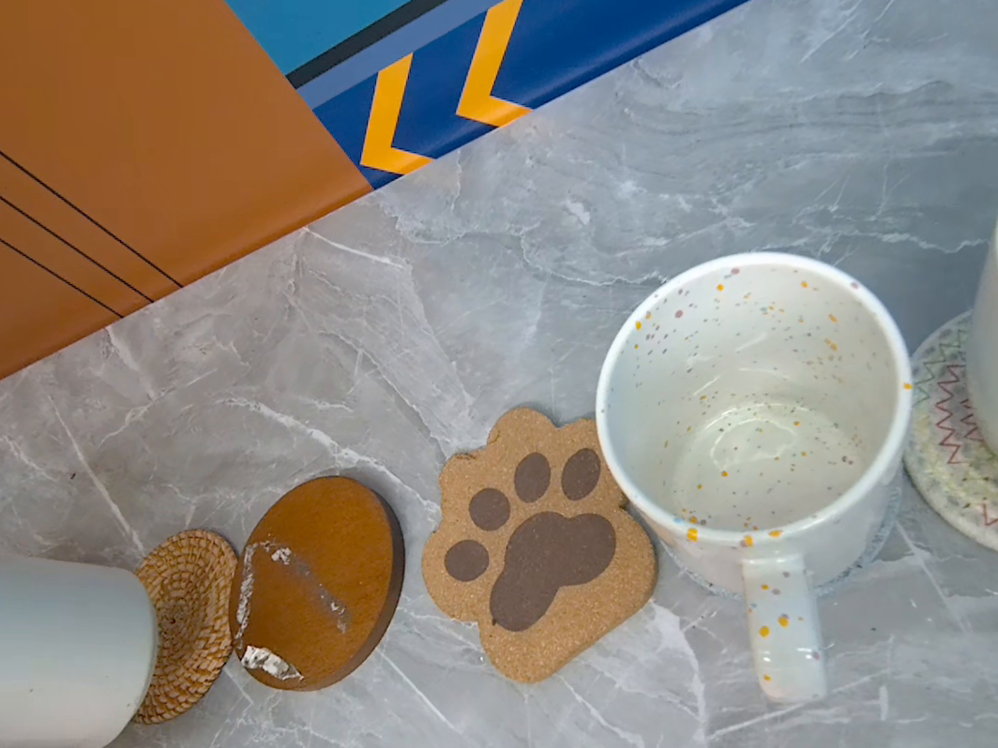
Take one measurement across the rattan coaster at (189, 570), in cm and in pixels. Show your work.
True span ≈ 10.2 cm
Edges: (184, 711), (187, 530)
Apparent span = √((187 - 184)² + (711 - 530)²) = 181 px
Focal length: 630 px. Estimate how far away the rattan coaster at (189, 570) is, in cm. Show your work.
Depth = focal length × true span / apparent span = 630 × 10.2 / 181 = 35.5 cm
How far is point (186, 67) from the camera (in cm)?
40.6
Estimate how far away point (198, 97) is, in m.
0.423
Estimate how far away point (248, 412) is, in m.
0.429
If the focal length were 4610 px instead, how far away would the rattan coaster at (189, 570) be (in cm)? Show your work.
Depth = focal length × true span / apparent span = 4610 × 10.2 / 181 = 259.8 cm
